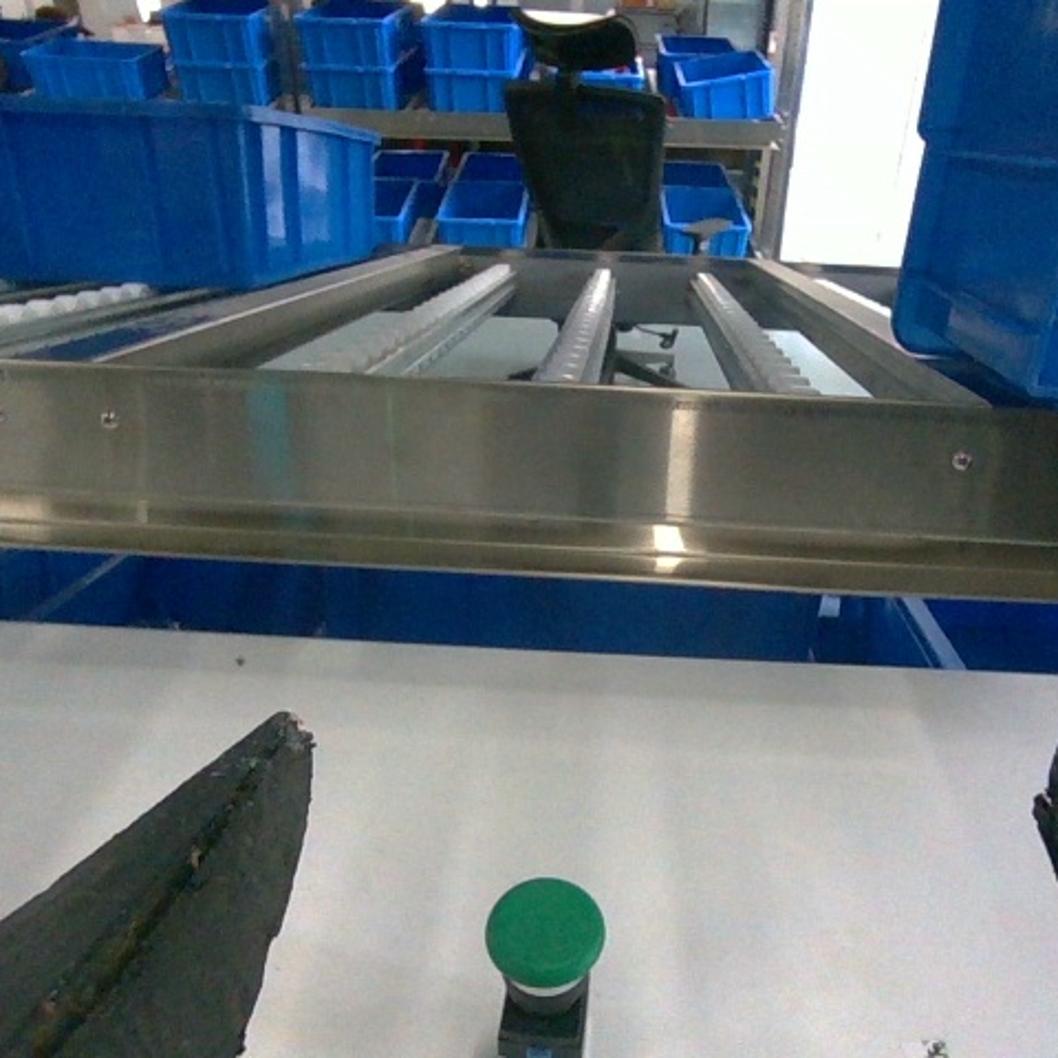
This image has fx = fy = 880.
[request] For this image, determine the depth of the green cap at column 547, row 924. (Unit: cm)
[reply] 27.3 cm.
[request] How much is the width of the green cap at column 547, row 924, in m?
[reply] 0.037 m.
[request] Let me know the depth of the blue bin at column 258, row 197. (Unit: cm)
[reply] 90.1 cm.
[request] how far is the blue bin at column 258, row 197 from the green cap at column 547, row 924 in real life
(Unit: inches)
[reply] 33.7 in.
